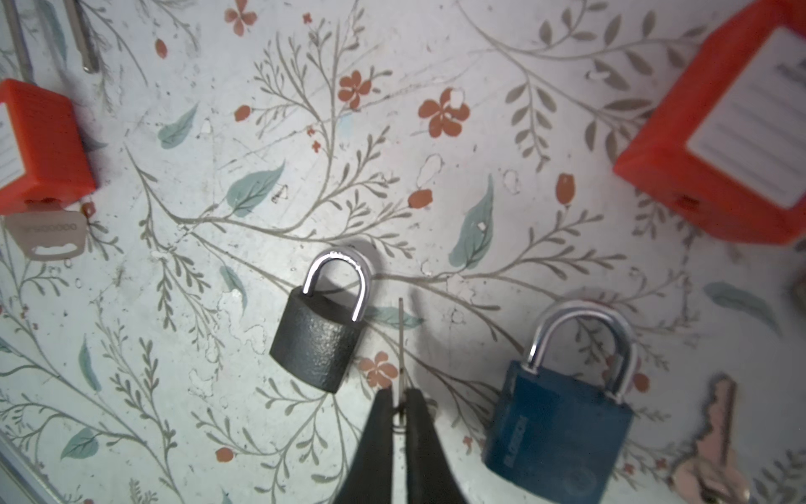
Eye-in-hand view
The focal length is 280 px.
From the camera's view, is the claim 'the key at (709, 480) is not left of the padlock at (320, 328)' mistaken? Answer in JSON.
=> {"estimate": "no"}
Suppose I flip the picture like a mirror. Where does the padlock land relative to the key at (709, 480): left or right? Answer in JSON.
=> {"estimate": "right"}
